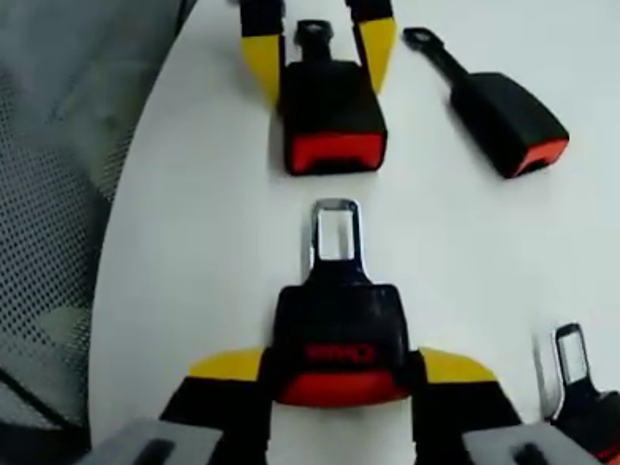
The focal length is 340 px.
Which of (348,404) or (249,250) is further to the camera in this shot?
(249,250)

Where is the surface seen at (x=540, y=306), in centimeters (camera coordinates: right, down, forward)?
(11.7, 4.1, 14.0)

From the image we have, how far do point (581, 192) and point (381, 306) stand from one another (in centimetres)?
17.2

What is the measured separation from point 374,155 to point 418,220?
3.9 cm

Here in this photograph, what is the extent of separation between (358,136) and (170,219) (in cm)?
10.0

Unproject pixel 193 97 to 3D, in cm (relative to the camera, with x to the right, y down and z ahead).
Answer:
(-7.6, -8.6, 19.5)

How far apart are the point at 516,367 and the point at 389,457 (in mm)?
71

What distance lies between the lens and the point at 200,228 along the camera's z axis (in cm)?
15.6

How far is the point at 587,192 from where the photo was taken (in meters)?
0.17

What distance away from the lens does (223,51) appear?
0.717 ft

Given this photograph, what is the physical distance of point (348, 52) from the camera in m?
0.22

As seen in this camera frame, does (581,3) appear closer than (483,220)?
No

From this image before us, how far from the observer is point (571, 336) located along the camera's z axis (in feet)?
0.43

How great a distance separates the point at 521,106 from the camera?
159mm

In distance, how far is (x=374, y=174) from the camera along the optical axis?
0.561 ft

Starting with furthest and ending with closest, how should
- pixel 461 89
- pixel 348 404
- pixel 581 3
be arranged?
pixel 581 3, pixel 461 89, pixel 348 404

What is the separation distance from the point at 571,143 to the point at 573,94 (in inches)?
3.15

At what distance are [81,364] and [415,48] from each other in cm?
30.5

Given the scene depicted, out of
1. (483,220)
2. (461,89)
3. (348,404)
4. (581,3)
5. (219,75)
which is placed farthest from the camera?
(581,3)

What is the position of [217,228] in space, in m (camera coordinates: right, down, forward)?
(-0.044, -0.001, 0.156)

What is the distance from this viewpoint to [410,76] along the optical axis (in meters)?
0.21

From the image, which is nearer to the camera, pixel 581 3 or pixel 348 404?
pixel 348 404

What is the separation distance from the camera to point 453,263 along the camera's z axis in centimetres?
15.0
